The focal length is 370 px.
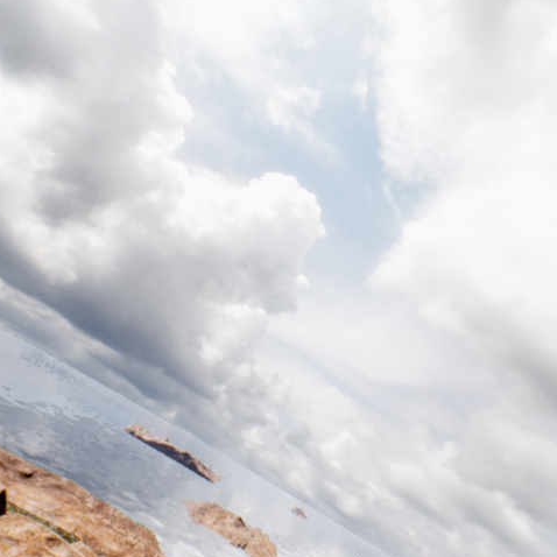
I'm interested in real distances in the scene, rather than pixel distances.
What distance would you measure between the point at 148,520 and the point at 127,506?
5.11m

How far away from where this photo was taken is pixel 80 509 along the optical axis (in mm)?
42447

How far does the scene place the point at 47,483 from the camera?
4261cm

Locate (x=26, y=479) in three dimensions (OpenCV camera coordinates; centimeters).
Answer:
(-2546, 2009, 4095)

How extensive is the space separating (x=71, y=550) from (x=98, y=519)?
20.0 meters

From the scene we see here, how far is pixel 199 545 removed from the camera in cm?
8180

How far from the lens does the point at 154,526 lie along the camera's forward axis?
77.7m

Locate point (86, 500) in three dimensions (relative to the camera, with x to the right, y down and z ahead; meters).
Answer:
(-21.19, 24.43, 44.79)

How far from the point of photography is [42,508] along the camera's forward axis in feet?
125

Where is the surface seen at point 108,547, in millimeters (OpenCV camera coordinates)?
(-16660, 26398, 40102)

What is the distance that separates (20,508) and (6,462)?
317 inches

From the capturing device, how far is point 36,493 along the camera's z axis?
40.0 m

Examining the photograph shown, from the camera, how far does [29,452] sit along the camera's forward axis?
3042 inches

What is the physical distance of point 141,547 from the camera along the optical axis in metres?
44.2

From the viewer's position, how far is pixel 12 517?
1005 inches

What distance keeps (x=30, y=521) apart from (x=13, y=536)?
105 inches
